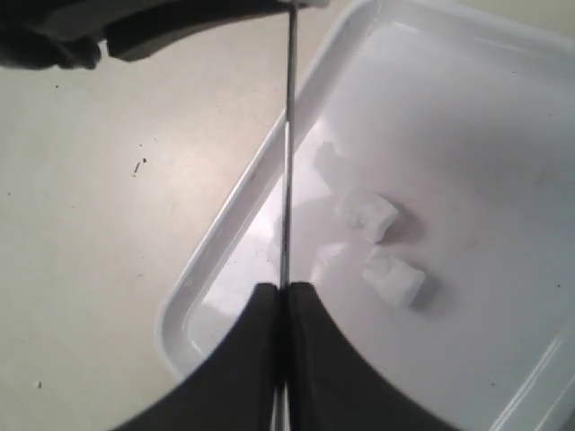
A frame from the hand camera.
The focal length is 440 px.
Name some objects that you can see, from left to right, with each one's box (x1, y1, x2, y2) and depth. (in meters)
1. white plastic tray: [158, 0, 575, 431], 0.225 m
2. white cube: [336, 189, 399, 243], 0.239 m
3. white cube: [363, 247, 425, 308], 0.223 m

